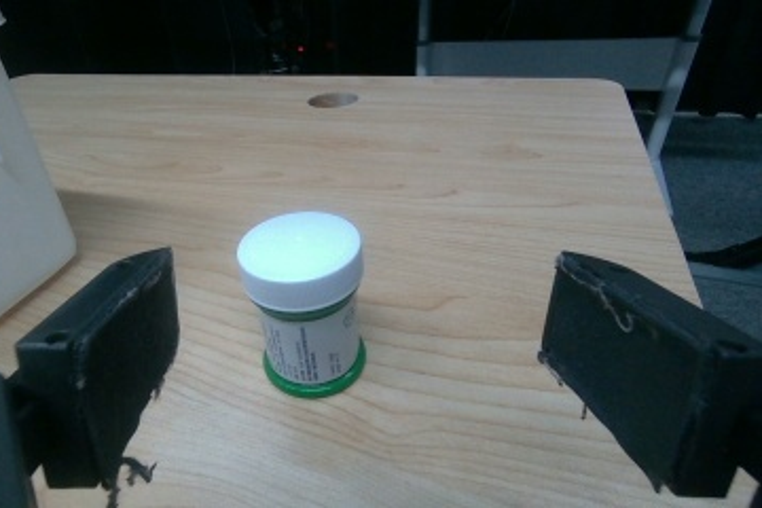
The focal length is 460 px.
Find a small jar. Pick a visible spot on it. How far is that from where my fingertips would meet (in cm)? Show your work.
Where the fingertips would meet: pixel (351, 280), depth: about 11.2 cm
Small jar: pixel (301, 248), depth: about 14.5 cm
Forward = object depth - fingertip depth = 14.5 - 11.2 = 3.3 cm
Right of the fingertips: about -1.3 cm
Down from the fingertips: about -0.8 cm
Distance = sqrt(forward^2 + right^2 + down^2) = sqrt(3.3^2 + (-1.3)^2 + (-0.8)^2) = 3.6 cm
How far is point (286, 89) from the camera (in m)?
0.491
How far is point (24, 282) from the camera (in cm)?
21.9
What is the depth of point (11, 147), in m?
0.202
